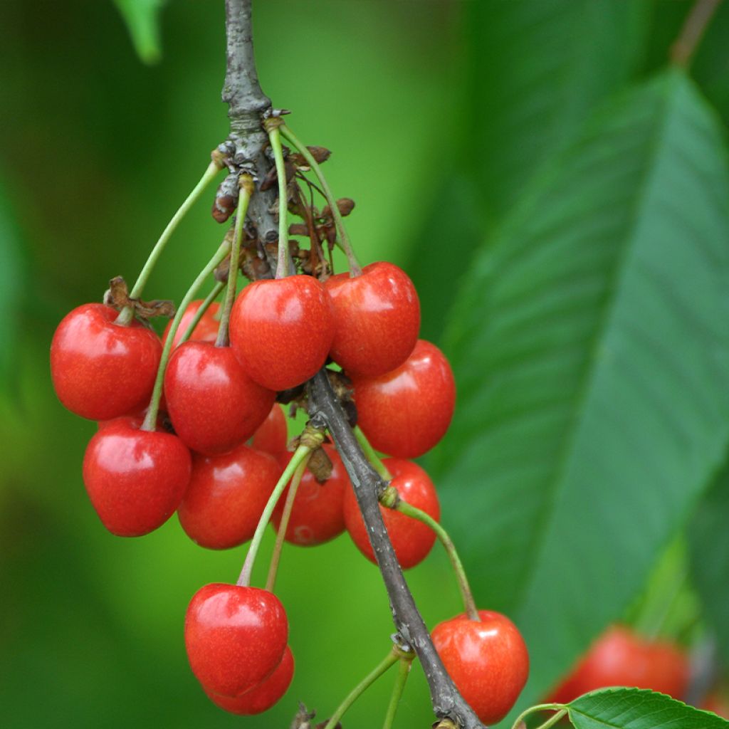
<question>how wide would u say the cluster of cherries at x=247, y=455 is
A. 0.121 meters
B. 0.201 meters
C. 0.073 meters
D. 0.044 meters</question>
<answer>C</answer>
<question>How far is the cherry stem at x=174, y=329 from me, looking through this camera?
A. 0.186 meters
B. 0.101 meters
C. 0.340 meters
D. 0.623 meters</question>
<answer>C</answer>
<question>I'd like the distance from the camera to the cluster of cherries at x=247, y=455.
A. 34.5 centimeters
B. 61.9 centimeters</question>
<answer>A</answer>
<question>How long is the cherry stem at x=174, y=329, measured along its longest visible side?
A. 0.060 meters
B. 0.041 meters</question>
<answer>B</answer>
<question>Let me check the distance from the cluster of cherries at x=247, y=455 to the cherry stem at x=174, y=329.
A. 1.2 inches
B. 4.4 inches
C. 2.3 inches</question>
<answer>A</answer>
